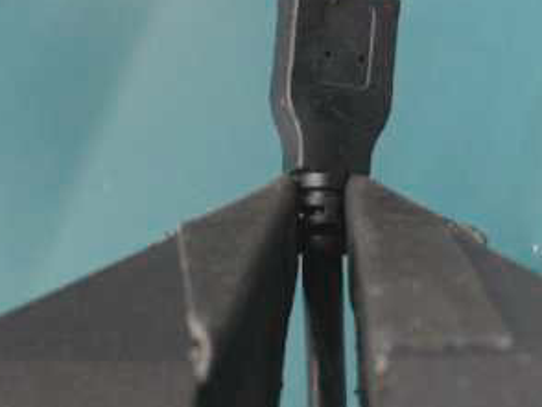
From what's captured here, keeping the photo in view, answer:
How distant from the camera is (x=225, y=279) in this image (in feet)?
0.366

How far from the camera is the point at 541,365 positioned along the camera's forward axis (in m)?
0.086

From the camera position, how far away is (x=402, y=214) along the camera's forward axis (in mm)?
132

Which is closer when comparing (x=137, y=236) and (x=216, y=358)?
(x=216, y=358)

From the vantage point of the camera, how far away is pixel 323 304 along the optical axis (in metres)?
0.143

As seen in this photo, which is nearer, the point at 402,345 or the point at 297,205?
the point at 402,345

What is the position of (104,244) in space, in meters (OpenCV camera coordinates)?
(-0.035, 0.009, 0.256)

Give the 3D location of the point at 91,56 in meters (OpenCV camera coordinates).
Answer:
(-0.040, -0.033, 0.272)

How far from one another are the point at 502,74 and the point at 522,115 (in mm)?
11

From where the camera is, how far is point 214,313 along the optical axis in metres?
0.101

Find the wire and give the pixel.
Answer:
(338, 54)

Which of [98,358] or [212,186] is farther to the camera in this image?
[212,186]

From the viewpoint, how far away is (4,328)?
9.9cm

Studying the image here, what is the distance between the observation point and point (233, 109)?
266 mm

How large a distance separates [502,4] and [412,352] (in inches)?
7.65

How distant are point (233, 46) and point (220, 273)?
16.5 cm

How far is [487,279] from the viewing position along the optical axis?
10.7cm
